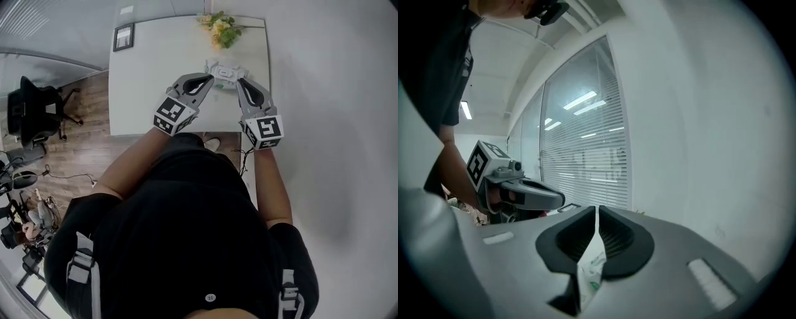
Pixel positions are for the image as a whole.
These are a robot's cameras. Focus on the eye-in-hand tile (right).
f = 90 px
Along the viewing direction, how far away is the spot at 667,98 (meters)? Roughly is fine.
The spot at 667,98 sits about 0.40 m away.

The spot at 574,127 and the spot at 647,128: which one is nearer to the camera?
The spot at 647,128 is nearer.

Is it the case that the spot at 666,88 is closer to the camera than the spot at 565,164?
Yes.

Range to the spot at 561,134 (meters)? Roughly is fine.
Depth: 0.90 m.

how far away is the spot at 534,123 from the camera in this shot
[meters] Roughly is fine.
Around 1.30 m.

